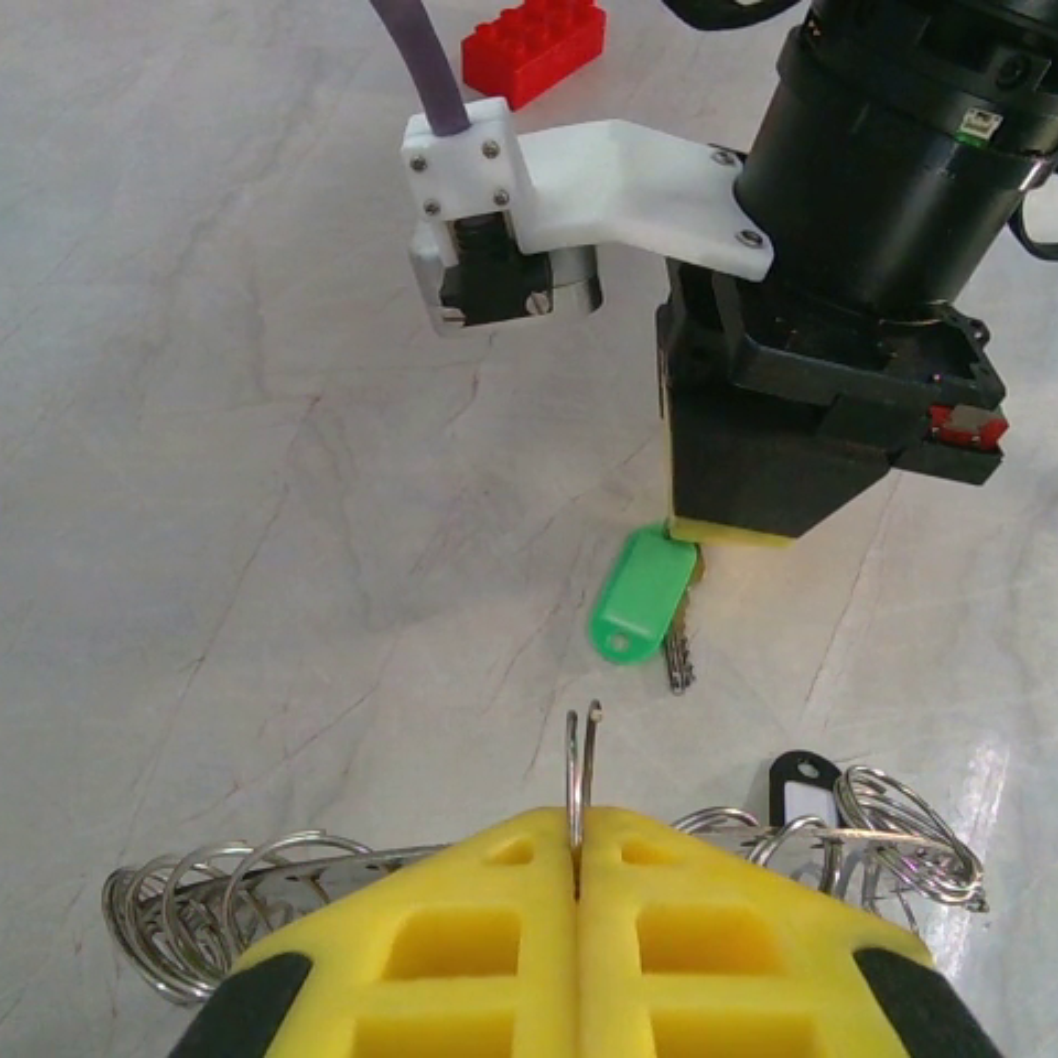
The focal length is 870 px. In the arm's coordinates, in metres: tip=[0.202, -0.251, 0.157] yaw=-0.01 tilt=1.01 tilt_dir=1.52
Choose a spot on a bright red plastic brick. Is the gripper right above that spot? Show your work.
Bright red plastic brick: at (523, 54)
Where the gripper would land: (543, 977)
Error right in the image ≈ -0.013 m
Error up in the image ≈ 0.347 m
Image right, in the arm's axes = (cos(yaw), sin(yaw)) = (cos(-0.01), sin(-0.01)) = (1.000, -0.010)
Image up, in the arm's axes = (-sin(yaw), cos(yaw)) = (0.010, 1.000)
Move = error right · image right + error up · image up = -0.013 · (1.000, -0.010) + 0.347 · (0.010, 1.000) = (-0.010, 0.347) m
Target = tip + move = (0.202, -0.251) + (-0.010, 0.347) = (0.192, 0.096) m
Distance to move = √((-0.010)² + 0.347²) = 0.347 m
Lined up (within 0.02 m)? 0.347 ≥ 0.02, so no
